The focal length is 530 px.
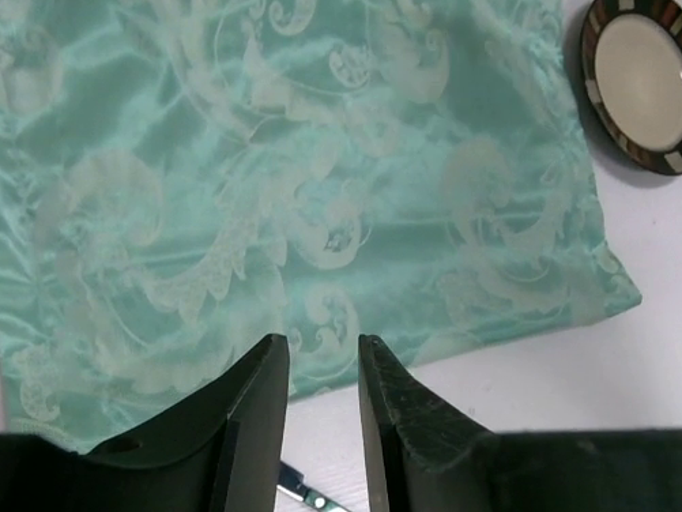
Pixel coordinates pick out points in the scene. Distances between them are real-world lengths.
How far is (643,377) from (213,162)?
1.619 ft

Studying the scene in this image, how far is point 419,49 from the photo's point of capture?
19.55 inches

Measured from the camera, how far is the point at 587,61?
57.0cm

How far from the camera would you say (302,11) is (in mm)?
451

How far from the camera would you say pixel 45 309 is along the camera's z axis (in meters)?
0.35

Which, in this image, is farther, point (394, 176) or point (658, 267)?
point (658, 267)

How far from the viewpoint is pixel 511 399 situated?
0.49 meters

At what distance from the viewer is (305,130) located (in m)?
0.44

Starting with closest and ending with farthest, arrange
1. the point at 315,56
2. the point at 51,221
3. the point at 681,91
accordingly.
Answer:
the point at 51,221, the point at 315,56, the point at 681,91

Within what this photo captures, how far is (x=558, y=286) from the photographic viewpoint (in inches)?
20.65

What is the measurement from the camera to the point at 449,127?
502 mm

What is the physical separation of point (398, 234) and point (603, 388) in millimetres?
280

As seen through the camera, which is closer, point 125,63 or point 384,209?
point 125,63

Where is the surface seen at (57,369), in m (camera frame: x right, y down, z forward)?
(-0.187, 0.075, 0.346)

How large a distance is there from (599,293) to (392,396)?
20.15 inches

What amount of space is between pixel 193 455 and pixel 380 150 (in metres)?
0.42

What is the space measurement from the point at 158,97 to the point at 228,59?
0.06m

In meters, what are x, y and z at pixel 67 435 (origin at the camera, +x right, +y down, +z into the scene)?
(-0.179, 0.117, 0.340)

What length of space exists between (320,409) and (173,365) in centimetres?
12.0

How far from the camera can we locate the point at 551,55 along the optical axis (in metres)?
0.57

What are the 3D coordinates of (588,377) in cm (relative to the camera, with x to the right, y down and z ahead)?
(25.2, 12.4, 53.2)

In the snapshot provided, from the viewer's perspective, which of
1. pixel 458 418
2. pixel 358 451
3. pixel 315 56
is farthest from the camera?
pixel 315 56

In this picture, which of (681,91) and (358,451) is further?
(681,91)
